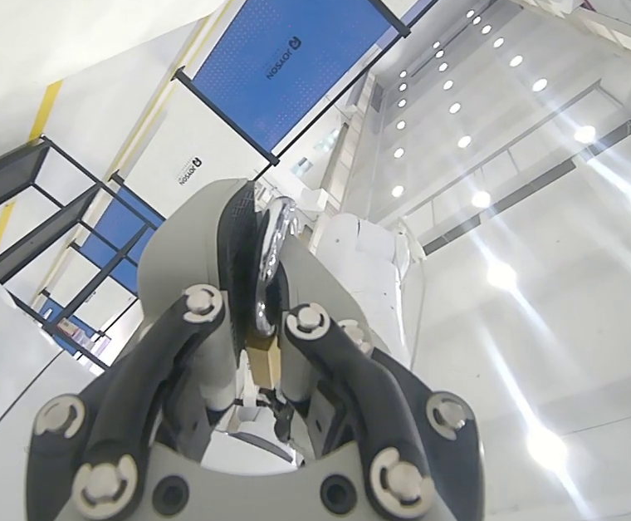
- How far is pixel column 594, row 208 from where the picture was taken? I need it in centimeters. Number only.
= 736
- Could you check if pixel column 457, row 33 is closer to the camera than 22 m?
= yes
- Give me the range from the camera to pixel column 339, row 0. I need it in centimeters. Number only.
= 262
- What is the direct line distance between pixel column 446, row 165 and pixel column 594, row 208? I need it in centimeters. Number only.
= 279
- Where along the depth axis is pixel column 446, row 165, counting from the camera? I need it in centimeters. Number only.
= 884
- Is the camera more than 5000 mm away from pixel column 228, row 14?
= no
